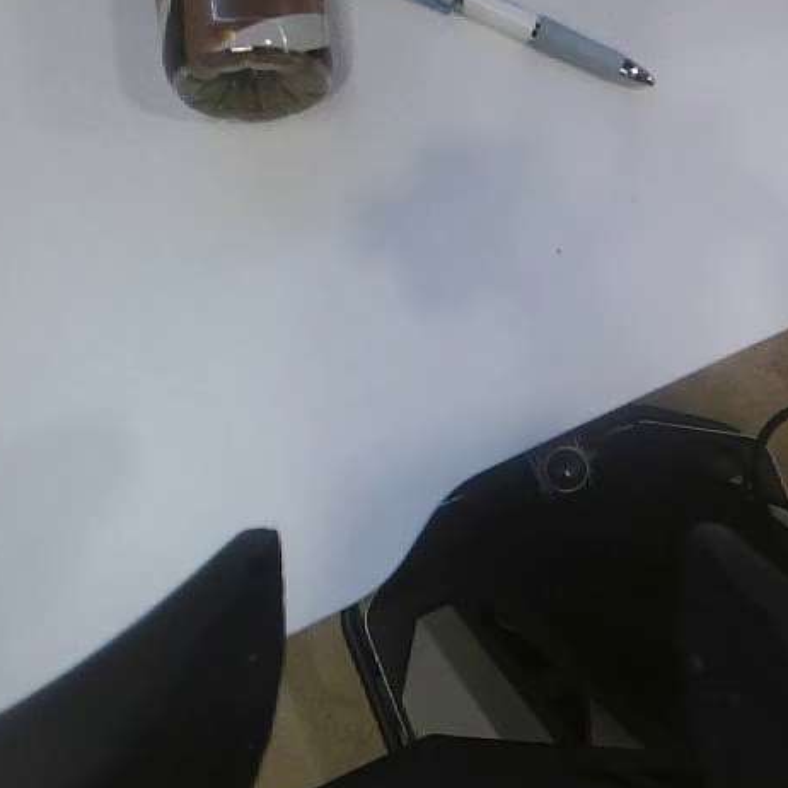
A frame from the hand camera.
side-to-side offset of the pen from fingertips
2.7 centimetres to the right
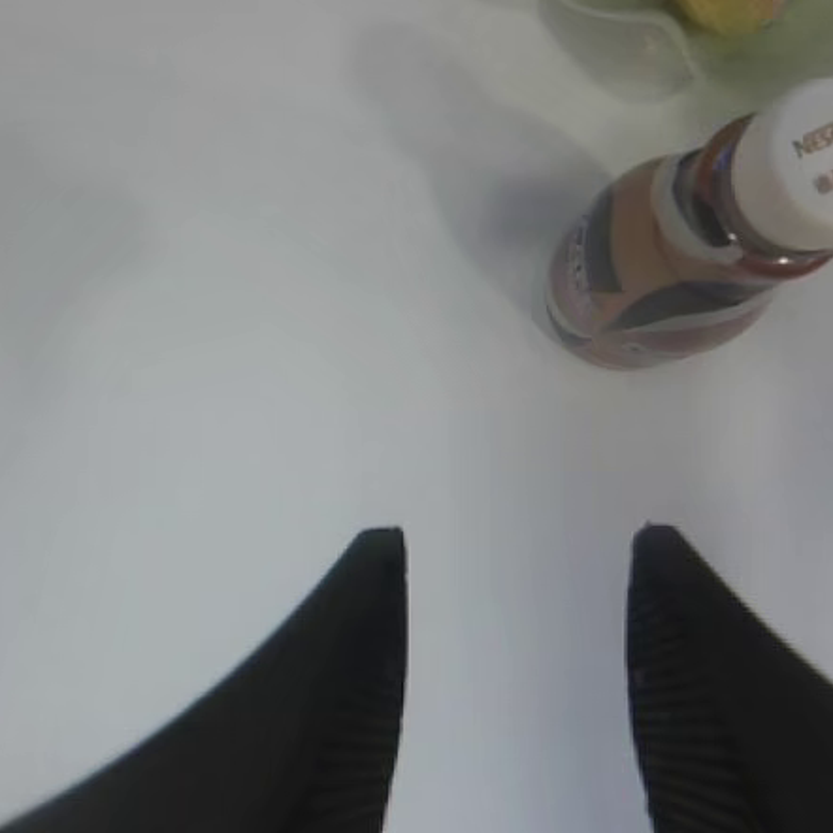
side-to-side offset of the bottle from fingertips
4.1 centimetres to the right
